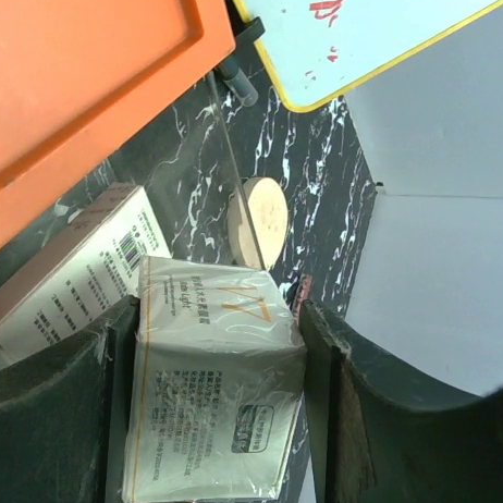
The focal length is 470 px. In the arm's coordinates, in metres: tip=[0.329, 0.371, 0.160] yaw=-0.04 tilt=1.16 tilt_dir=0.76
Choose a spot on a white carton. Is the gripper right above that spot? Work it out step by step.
White carton: at (76, 278)
Where the gripper would land: (115, 288)
Offset right in the image ~ -0.017 m
Offset up in the image ~ 0.007 m
Image right, in the arm's axes = (cos(yaw), sin(yaw)) = (cos(-0.04), sin(-0.04)) = (0.999, -0.040)
Image up, in the arm's axes = (-sin(yaw), cos(yaw)) = (0.040, 0.999)
Move = offset right * image right + offset up * image up = -0.017 * (0.999, -0.040) + 0.007 * (0.040, 0.999) = (-0.017, 0.008) m
Goal = tip + move = (0.329, 0.371) + (-0.017, 0.008) = (0.312, 0.379) m
Length of the move = sqrt((-0.017)**2 + 0.008**2) = 0.019 m
Lined up (within 0.02 m)? 0.019 < 0.02, so yes
